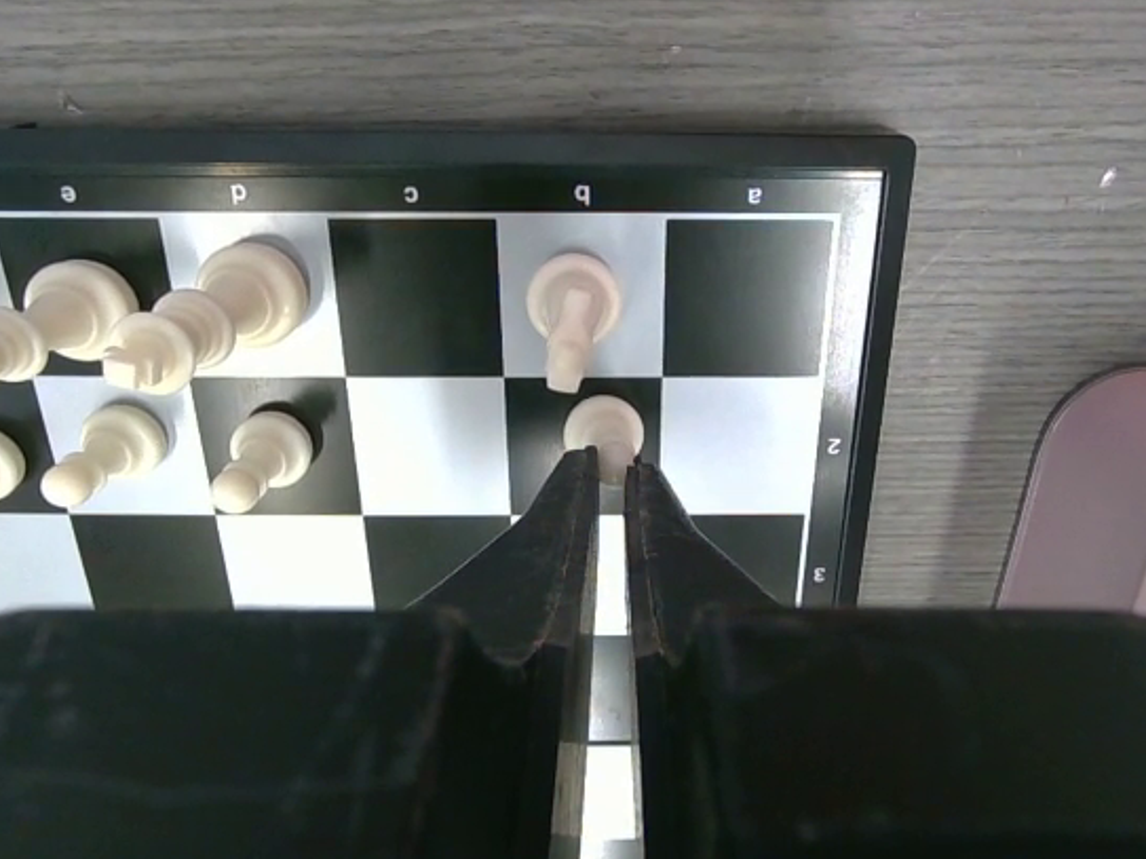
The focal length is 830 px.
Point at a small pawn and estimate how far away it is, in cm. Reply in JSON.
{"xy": [269, 446], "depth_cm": 16.1}
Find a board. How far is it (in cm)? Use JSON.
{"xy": [752, 250], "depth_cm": 15.7}
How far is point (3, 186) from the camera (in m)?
0.150
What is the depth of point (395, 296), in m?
0.158
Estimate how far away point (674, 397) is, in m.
0.167
